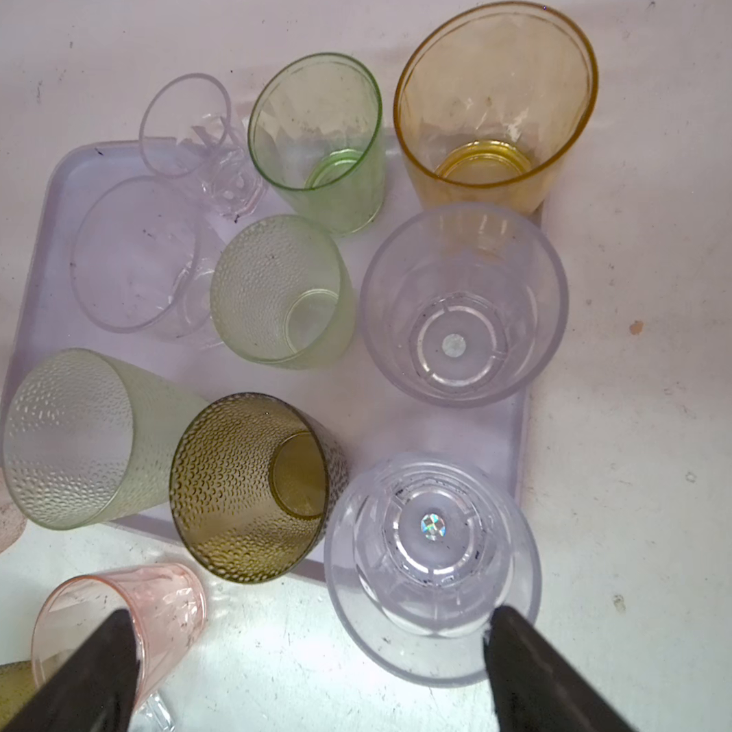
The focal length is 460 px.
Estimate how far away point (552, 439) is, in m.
0.258
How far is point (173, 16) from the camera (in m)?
0.392
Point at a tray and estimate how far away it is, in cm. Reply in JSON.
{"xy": [379, 421], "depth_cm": 28.6}
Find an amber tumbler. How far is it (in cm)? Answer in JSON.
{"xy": [497, 79], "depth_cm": 23.8}
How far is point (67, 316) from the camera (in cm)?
37.5
